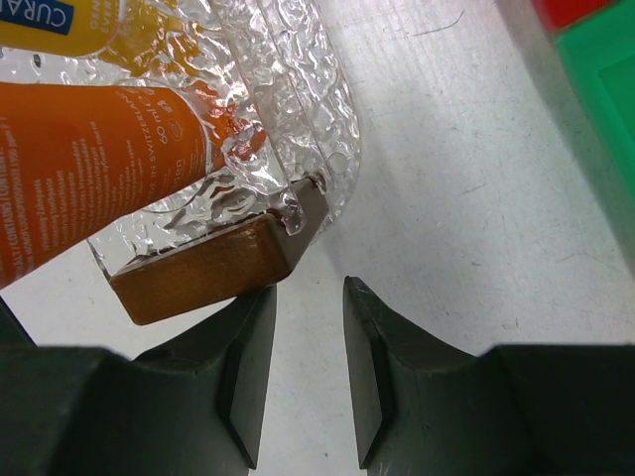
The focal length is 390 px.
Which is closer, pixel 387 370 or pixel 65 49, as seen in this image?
pixel 387 370

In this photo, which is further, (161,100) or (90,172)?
(161,100)

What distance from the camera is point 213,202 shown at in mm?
117

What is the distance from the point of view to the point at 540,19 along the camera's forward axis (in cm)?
14.9

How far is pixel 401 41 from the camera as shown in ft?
0.52

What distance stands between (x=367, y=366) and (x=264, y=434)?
0.19m

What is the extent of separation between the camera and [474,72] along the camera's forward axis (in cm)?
15.9

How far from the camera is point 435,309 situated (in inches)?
7.67

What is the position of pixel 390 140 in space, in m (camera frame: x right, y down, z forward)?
(0.033, -0.043, 0.173)

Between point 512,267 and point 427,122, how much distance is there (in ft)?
0.26

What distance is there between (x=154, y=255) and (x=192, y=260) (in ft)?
0.06

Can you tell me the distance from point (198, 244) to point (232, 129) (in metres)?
0.04

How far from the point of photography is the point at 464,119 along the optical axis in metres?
0.17

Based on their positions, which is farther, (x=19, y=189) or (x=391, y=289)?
(x=391, y=289)

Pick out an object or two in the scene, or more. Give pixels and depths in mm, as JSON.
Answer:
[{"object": "handle block", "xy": [198, 273], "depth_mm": 112}, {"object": "tray", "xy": [179, 213], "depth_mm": 118}]

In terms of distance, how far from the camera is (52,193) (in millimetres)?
68

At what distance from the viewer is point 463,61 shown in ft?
0.52

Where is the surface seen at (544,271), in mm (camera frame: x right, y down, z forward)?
(106, 16, 179)
